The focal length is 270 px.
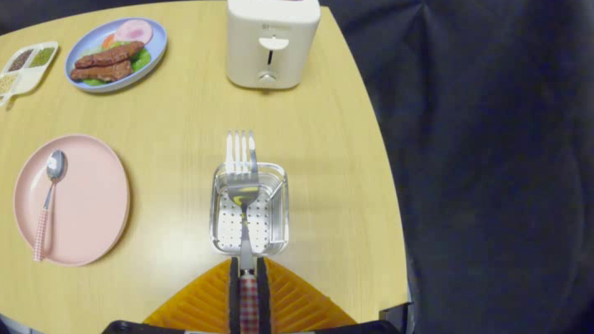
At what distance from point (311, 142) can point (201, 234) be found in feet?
0.71

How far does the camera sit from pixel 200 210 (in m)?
0.32

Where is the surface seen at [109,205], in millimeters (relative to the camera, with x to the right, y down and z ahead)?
(-240, 63, 282)

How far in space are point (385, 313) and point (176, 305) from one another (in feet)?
1.09

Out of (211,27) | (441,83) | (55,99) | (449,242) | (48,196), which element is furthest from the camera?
(449,242)

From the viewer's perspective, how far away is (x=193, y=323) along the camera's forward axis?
77 millimetres

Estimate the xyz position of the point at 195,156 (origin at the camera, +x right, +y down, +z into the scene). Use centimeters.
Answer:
(-13.9, -1.6, 34.8)

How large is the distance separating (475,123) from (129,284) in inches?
32.79

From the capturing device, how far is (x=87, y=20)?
38.2 centimetres

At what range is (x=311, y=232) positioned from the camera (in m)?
0.34

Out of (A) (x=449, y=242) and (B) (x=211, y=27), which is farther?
(A) (x=449, y=242)

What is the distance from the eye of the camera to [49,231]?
0.775 feet

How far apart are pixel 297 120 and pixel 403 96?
0.60 meters

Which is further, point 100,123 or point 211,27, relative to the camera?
point 211,27

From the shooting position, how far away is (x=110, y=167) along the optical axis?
29.7 cm

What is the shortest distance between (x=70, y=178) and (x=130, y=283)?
19.1 cm

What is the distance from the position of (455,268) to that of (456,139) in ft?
1.55

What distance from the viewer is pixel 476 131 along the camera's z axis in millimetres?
604

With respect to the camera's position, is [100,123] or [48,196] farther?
[100,123]

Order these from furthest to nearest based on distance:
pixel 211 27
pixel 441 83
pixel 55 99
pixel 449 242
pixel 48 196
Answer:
1. pixel 449 242
2. pixel 441 83
3. pixel 211 27
4. pixel 55 99
5. pixel 48 196

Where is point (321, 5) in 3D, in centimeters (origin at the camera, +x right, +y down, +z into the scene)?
(8.9, -52.4, 63.0)

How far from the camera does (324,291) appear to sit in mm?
315

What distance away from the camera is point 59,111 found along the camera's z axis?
308 millimetres
